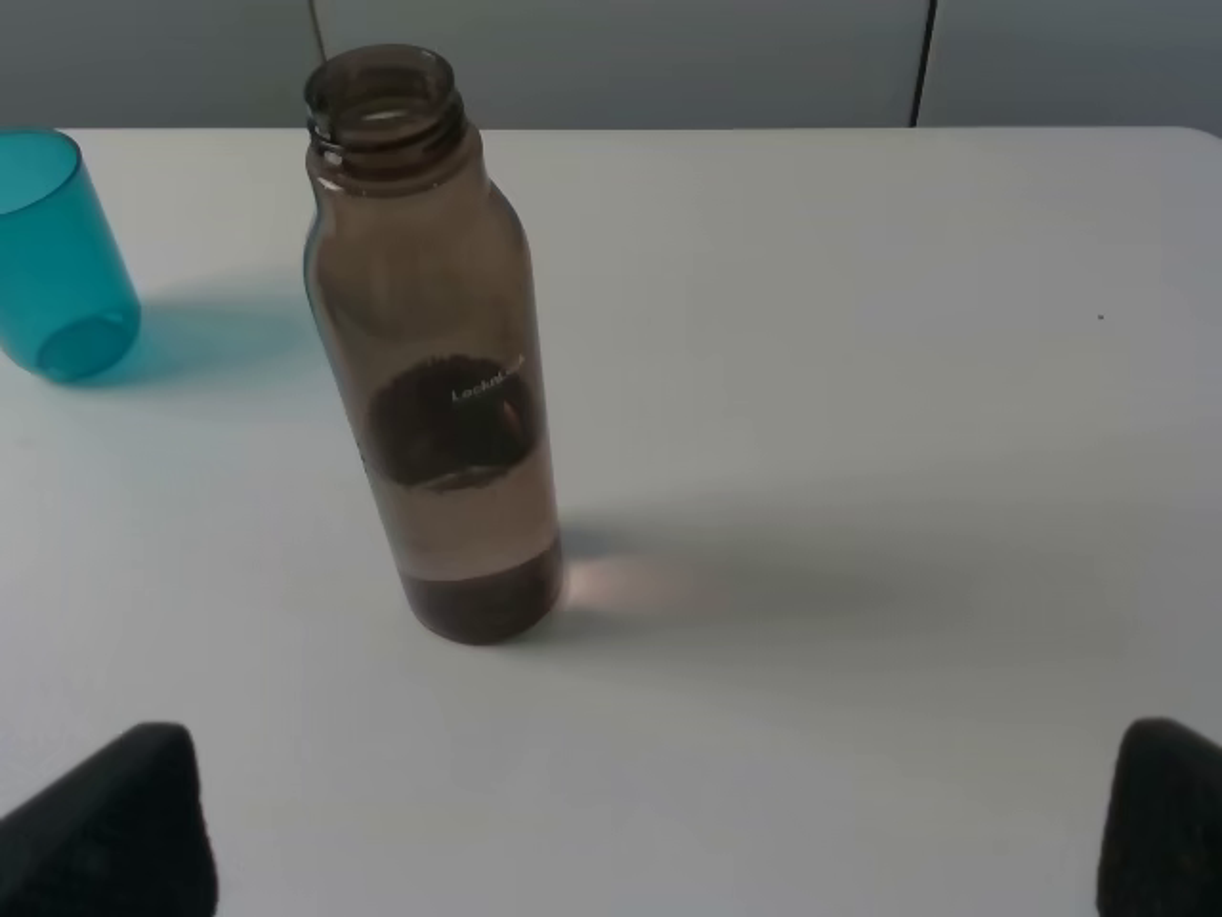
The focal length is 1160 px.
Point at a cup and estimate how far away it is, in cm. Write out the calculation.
Position in the image: (60, 258)
Edges: (70, 140), (70, 383)
Span in the image = 383 - 140 = 243 px
Physical span ~ 11.2 cm
Depth = focal length * physical span / span in the image = 1160 * 11.2 / 243 = 53.5 cm
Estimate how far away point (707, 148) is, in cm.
67.0
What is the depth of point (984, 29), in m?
0.771
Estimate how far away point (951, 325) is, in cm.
57.2
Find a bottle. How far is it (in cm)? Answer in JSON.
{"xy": [434, 362], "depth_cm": 34.5}
